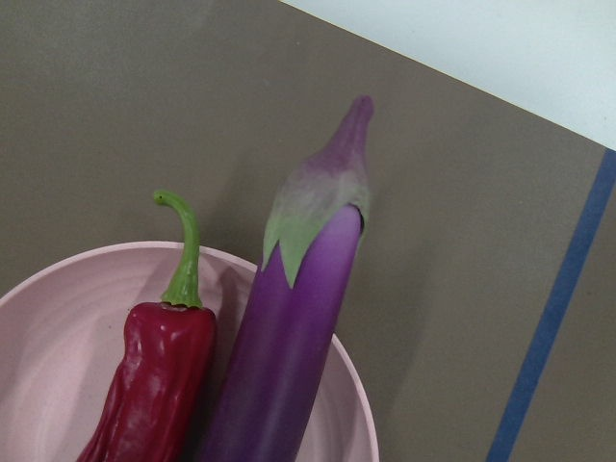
- Along the viewing direction, how far away is the purple eggplant at (x=289, y=356)? Answer in a sentence.
- The depth is 6.5 in.
- What is the depth value of the pink plate at (x=58, y=318)? Tell me briefly.
- Somewhere near 8.4 in.
- depth from camera for the spot at (x=7, y=204)
Answer in a sentence.
- It's roughly 9.1 in from the lens.
- Could you tell me how far apart the pink plate at (x=58, y=318) and the purple eggplant at (x=289, y=356) really are? Tell me briefly.
- 4.9 in or so.
- The spot at (x=321, y=174) — depth? Answer in a sentence.
- I'd estimate 6.3 in.
- Estimate how far from the lens the dark-red chili at (x=154, y=385) is. Tell me briefly.
- Around 7.0 in.
- What's nearer the camera in this picture, the spot at (x=110, y=430) or the spot at (x=113, y=122)? Answer in a sentence.
- The spot at (x=110, y=430) is closest.
